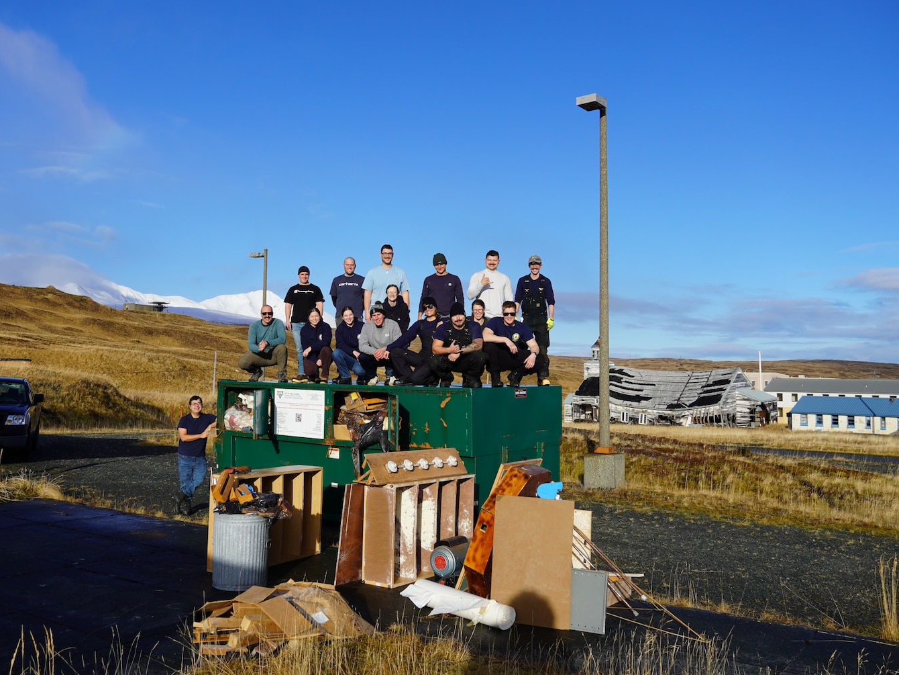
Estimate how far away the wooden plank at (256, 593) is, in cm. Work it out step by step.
Endpoints: (233, 599), (274, 588)
Physical size ≈ 30.1 cm
Apparent size = √((274 - 233)² + (599 - 588)²) = 42 px
Focal length ≈ 790 px
Distance from the camera = focal length × physical size / apparent size = 790 × 30.1 / 42 = 566.2 cm
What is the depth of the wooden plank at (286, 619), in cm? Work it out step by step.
Endpoints: (270, 598), (304, 632)
Physical size ≈ 32.1 cm
Apparent size = √((304 - 270)² + (632 - 598)²) = 48 px
Distance from the camera = focal length × physical size / apparent size = 790 × 32.1 / 48 = 528.3 cm
